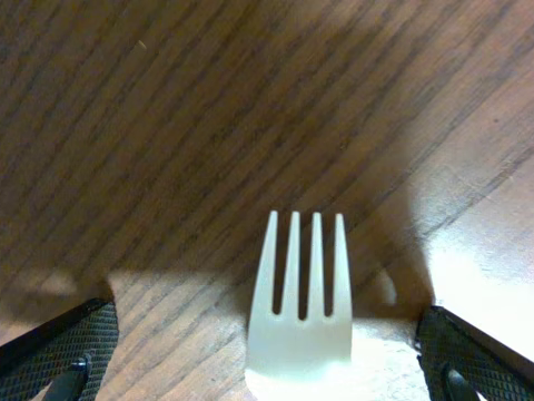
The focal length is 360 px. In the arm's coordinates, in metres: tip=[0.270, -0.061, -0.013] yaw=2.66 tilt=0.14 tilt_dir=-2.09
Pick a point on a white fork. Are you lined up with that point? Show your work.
White fork: at (298, 358)
Going straight down, the gripper lands at: (264, 331)
Error right in the image: about 0.009 m
Error up in the image: about -0.005 m
Image right, in the arm's axes = (cos(yaw), sin(yaw)) = (cos(2.66), sin(2.66)) = (-0.886, 0.463)
Image up, in the arm's axes = (-sin(yaw), cos(yaw)) = (-0.463, -0.886)
Move = error right * image right + error up * image up = 0.009 * (-0.886, 0.463) + (-0.005) * (-0.463, -0.886) = (-0.006, 0.009) m
New position = tip + move = (0.270, -0.061) + (-0.006, 0.009) = (0.264, -0.052) m
Length of the move = sqrt((-0.006)^2 + 0.009^2) = 0.011 m
Lined up (within 0.02 m)? 0.011 < 0.02, so yes
